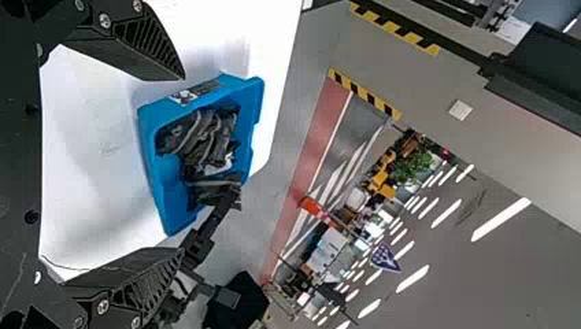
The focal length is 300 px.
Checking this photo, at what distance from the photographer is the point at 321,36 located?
2342 mm

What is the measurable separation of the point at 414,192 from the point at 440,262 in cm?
523.2

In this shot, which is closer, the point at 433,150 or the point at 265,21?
the point at 265,21

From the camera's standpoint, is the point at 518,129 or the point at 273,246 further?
the point at 273,246

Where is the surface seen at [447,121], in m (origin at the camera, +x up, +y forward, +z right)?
(0.337, 2.357, 1.251)

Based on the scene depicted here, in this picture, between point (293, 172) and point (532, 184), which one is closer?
point (532, 184)

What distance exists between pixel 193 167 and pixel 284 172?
10.112 feet

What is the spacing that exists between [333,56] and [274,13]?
2285 millimetres

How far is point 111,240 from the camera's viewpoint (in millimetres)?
596

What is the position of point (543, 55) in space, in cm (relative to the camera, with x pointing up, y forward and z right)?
(47.2, 128.1, 110.1)

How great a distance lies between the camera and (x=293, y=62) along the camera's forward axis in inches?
89.04

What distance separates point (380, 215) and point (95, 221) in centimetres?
1028.8

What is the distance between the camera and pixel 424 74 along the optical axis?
2.292 metres

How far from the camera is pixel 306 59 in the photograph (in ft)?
7.832

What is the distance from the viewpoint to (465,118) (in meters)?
2.257

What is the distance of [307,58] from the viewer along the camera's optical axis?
2.392 meters

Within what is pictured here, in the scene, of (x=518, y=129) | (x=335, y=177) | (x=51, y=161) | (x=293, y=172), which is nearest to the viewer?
(x=51, y=161)

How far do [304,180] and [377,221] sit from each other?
20.465ft

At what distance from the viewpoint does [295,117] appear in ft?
9.614

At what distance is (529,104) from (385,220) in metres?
9.119

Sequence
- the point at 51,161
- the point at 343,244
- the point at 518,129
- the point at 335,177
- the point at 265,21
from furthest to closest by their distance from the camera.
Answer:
the point at 343,244 → the point at 335,177 → the point at 518,129 → the point at 265,21 → the point at 51,161

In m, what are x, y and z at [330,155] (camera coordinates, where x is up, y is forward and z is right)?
(0.131, 4.954, 0.668)

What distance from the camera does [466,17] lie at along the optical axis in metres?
1.983
